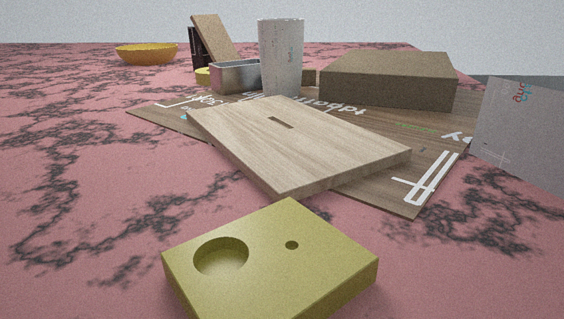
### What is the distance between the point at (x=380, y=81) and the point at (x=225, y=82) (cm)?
about 20.2 cm

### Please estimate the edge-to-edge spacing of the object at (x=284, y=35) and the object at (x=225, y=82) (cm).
about 0.7 cm

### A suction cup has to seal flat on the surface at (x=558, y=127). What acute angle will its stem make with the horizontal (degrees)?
about 0°

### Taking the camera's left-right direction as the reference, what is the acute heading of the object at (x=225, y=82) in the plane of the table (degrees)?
about 32°

